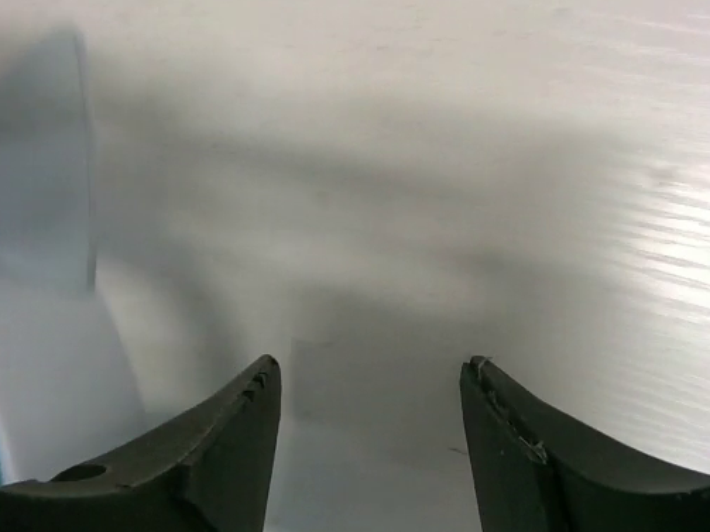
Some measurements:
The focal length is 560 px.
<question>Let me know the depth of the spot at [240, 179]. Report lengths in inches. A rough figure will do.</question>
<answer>7</answer>
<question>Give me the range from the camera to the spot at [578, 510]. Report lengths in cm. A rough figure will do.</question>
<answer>6</answer>
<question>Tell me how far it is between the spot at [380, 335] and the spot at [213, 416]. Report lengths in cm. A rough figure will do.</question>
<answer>7</answer>
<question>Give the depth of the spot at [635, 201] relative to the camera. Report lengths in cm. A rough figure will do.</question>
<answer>13</answer>
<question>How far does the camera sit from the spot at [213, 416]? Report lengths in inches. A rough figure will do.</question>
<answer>4</answer>
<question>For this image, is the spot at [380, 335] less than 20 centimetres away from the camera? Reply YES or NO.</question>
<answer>YES</answer>
